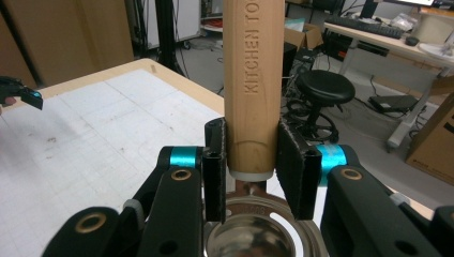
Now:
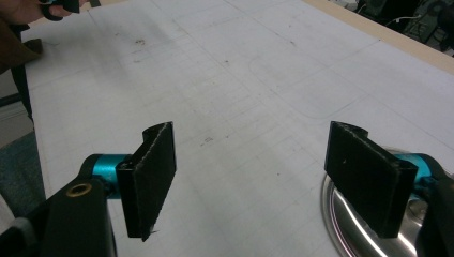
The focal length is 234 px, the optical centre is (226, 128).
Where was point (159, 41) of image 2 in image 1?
[68, 137]
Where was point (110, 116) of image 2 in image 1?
[26, 207]
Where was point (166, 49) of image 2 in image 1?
[74, 144]
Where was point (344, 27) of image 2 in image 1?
[207, 111]
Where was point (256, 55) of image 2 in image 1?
[144, 140]
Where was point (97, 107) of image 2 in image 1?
[13, 202]
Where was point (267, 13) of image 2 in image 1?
[156, 104]
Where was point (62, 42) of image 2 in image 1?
out of view
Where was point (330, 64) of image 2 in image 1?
[194, 142]
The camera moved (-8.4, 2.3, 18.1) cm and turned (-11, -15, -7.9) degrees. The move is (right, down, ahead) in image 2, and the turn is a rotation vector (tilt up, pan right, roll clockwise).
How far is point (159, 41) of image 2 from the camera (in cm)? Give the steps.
In image 1: (68, 137)
Lens distortion: small
Corrected for the turn = (68, 137) rotated by (11, 15, 7.9) degrees = (146, 78)
Disparity in y = 78 - 41 = 37 px
Pixels from centre = 78 - 128 = -50 px
Depth = (focal length · move down - pixels from centre · move ahead) / disparity = (234 · 2.3 - (-50) · 18.1) / 37 = (538.2 - (-905)) / 37 = 1443.2 / 37 = 39.0 cm
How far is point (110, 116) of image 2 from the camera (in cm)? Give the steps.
In image 1: (26, 207)
Lens distortion: small
Corrected for the turn = (26, 207) rotated by (11, 15, 7.9) degrees = (114, 132)
Disparity in y = 132 - 116 = 16 px
Pixels from centre = 132 - 128 = 4 px
Depth = (focal length · move down - pixels from centre · move ahead) / disparity = (234 · 2.3 - 4 · 18.1) / 16 = (538.2 - 72.4) / 16 = 465.8 / 16 = 29.1 cm
